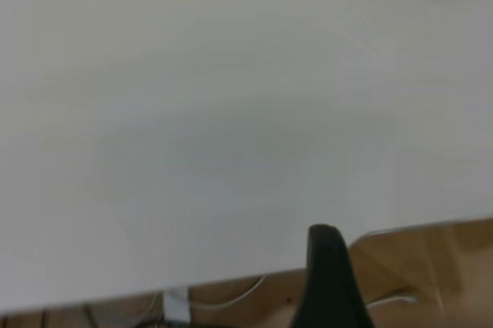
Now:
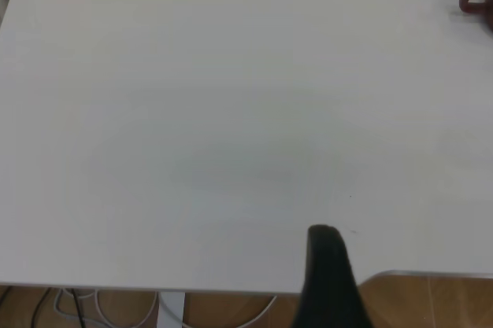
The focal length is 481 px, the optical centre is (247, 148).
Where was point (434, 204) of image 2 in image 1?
[399, 159]
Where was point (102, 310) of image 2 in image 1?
[109, 306]
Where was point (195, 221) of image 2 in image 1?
[177, 222]
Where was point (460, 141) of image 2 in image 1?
[414, 93]
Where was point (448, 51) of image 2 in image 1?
[389, 4]
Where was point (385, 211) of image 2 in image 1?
[355, 175]
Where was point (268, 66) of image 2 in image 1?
[217, 53]
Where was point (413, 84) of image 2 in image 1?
[361, 44]
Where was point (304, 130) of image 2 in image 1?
[264, 111]
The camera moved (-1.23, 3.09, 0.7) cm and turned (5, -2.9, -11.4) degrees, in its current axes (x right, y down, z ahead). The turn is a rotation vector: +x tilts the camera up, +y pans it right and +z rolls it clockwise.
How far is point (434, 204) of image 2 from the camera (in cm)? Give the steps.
Same point in image 1: (399, 159)
Lens distortion: small
With the camera's turn undone = (399, 159) rotated by (-5, 2.9, 11.4) degrees = (418, 235)
Parallax in y = 235 - 204 = 31 px
Pixels from centre = 235 - 148 = 87 px
Depth = (focal length * move down - pixels from centre * move ahead) / parallax = (481 * 3.09 - 87 * 0.7) / 31 = (1486.29 - 60.9) / 31 = 1425.39 / 31 = 46.0 cm
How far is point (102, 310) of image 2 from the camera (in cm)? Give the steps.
Same point in image 1: (109, 306)
Lens distortion: small
With the camera's turn undone = (109, 306) rotated by (-5, 2.9, 11.4) degrees = (98, 322)
Parallax in y = 322 - 310 = 12 px
Pixels from centre = 322 - 148 = 174 px
Depth = (focal length * move down - pixels from centre * move ahead) / parallax = (481 * 3.09 - 174 * 0.7) / 12 = (1486.29 - 121.8) / 12 = 1364.49 / 12 = 113.7 cm
